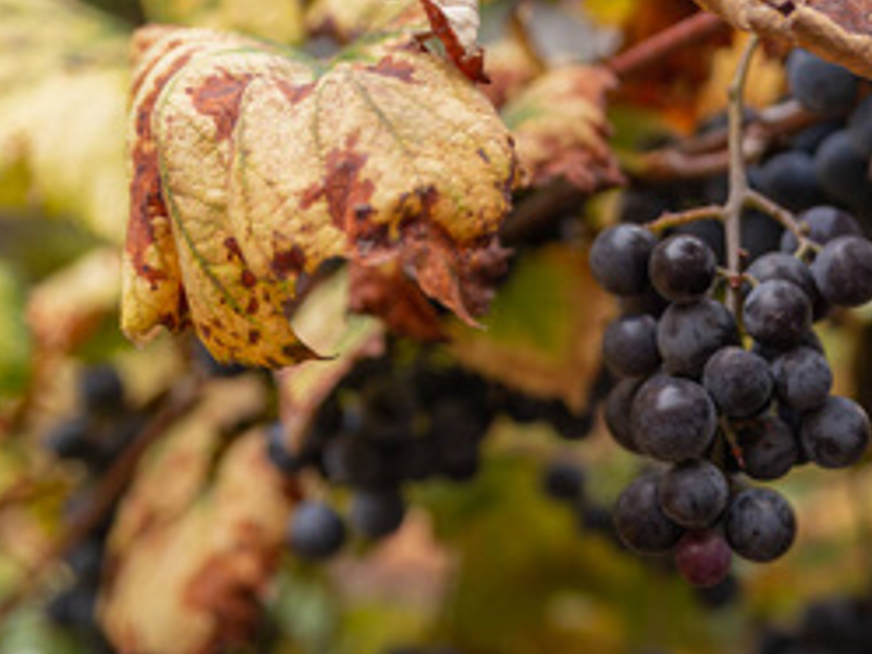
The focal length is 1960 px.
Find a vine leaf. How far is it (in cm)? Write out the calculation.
Pixel: (302, 183)
Edges: (134, 204), (513, 155)
Size in the image = √((513 − 134)² + (204 − 155)²) = 382 px
True size ≈ 7.6 cm
Distance from the camera = focal length × true size / size in the image = 1960 × 7.6 / 382 = 39.0 cm
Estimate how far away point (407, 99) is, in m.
0.39
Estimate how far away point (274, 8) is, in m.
0.51
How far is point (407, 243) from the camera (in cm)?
38.6
